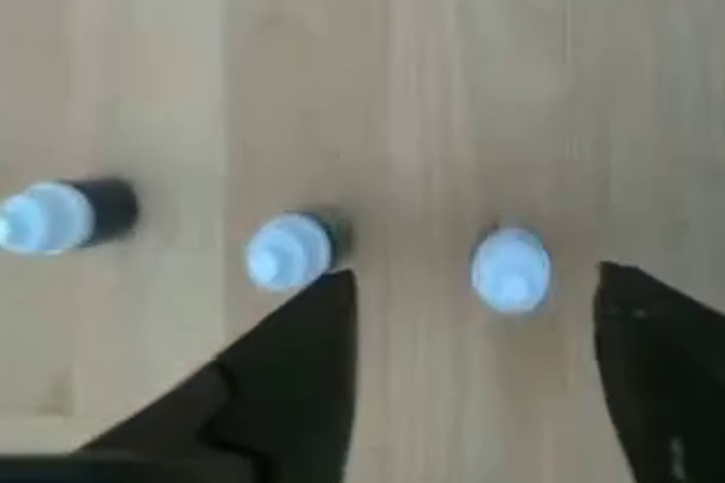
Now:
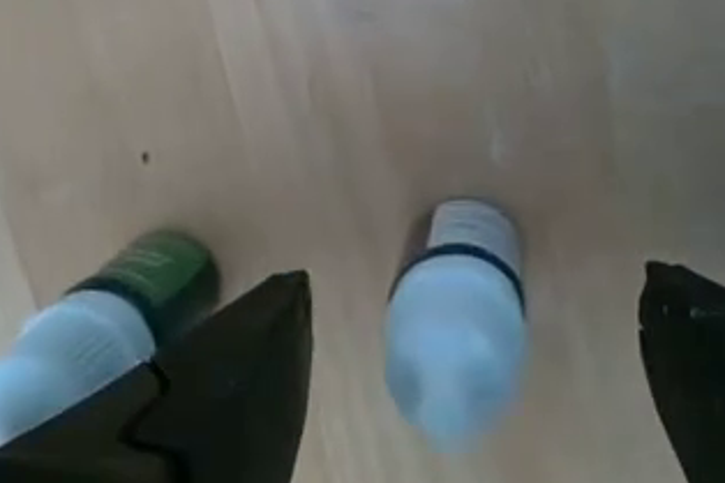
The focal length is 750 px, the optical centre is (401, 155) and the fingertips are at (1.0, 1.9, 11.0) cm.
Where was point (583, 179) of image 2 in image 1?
[586, 215]
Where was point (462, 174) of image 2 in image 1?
[517, 202]
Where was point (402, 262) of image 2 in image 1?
[474, 247]
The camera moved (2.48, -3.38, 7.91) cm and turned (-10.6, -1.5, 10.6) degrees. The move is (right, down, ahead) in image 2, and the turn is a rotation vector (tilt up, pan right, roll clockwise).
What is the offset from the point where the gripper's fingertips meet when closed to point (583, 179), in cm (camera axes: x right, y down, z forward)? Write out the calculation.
Match in image 1: (586, 215)
Lens distortion: small
With the camera's turn undone = (586, 215) rotated by (10.6, 1.5, -10.6) degrees = (603, 39)
Parallax in y = 39 - 179 = -140 px
Pixels from centre = 39 - 155 = -116 px
Depth = (focal length · move down - pixels from centre · move ahead) / parallax = (750 · (-3.38) - (-116) · 7.91) / (-140) = (-2535 - (-917.56)) / (-140) = -1617.44 / (-140) = 11.6 cm
Right of the camera = (x - centre x) · depth / focal length = (583 - 401) · 11.6 / 750 = 2.8 cm
Down from the camera = (y - centre y) · depth / focal length = (179 - 155) · 11.6 / 750 = 0.4 cm
Offset = (right, down, depth) - fingertips = (2.8, 0.4, 11.6) - (1.0, 1.9, 11.0) = (1.8, -1.5, 0.6) cm
Between the fingers? maybe
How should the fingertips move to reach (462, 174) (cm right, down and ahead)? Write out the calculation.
Match in image 1: (517, 202)
Lens distortion: small
With the camera's turn undone = (517, 202) rotated by (10.6, 1.5, -10.6) degrees = (532, 39)
Parallax in y = 39 - 174 = -135 px
Pixels from centre = 39 - 155 = -116 px
Depth = (focal length · move down - pixels from centre · move ahead) / parallax = (750 · (-3.38) - (-116) · 7.91) / (-135) = (-2535 - (-917.56)) / (-135) = -1617.44 / (-135) = 12.0 cm
Right of the camera = (x - centre x) · depth / focal length = (462 - 401) · 12.0 / 750 = 1.0 cm
Down from the camera = (y - centre y) · depth / focal length = (174 - 155) · 12.0 / 750 = 0.3 cm
Offset = (right, down, depth) - fingertips = (1.0, 0.3, 12.0) - (1.0, 1.9, 11.0) = (0.0, -1.6, 1.0) cm
Between the fingers? no
